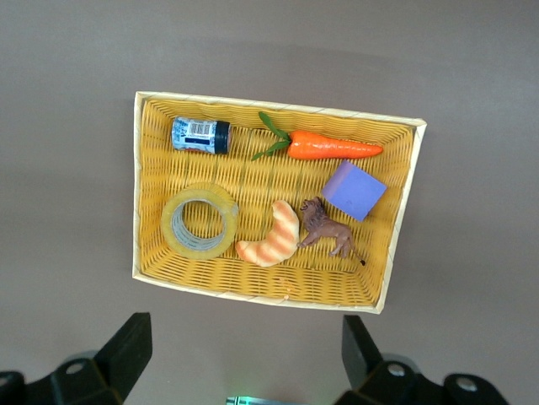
Query: If the wrist camera rolled 180 degrees about its lens axis, on which side of the carrot seen at [306, 145] would the tape seen at [188, 245] appear, right or left?
Result: Right.
Query: In the picture, if the adjacent croissant seen at [278, 248] slid a little to the right, would the sideways gap between the adjacent croissant seen at [278, 248] and the tape seen at [188, 245] widen?
Result: Yes.
Query: If you covered the right half of this photo with your hand, would most of the purple block seen at [352, 190] still be visible?
Result: No.
